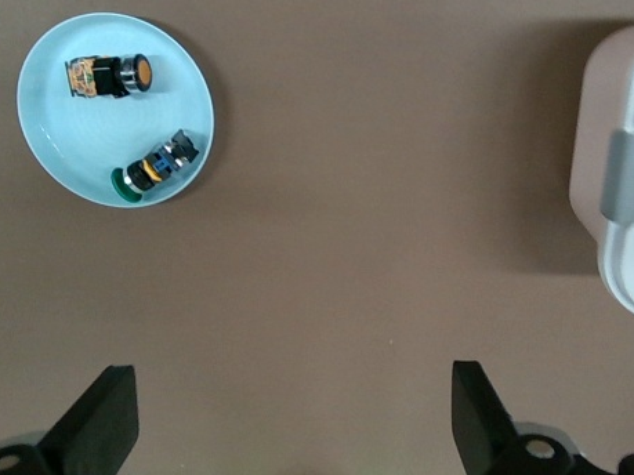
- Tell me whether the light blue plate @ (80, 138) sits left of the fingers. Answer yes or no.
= yes
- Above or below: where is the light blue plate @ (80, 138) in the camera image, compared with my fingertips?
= above
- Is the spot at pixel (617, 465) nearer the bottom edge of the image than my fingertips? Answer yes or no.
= yes
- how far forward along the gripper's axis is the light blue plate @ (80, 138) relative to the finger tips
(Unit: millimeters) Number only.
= 366
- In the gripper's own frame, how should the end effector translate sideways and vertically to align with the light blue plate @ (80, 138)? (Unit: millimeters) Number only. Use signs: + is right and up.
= -237, 63
